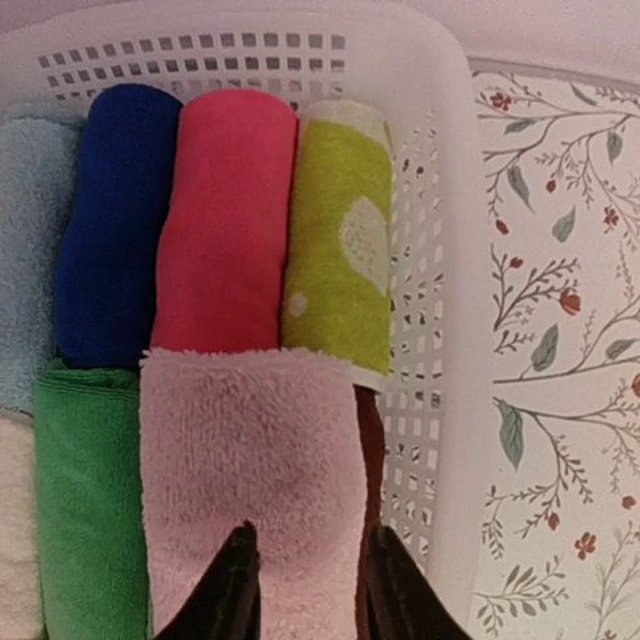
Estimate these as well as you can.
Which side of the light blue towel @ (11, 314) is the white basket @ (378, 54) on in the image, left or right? right
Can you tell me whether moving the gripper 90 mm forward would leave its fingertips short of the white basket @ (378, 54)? yep
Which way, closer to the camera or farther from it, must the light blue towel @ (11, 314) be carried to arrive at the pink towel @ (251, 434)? closer
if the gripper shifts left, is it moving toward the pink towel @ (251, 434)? yep
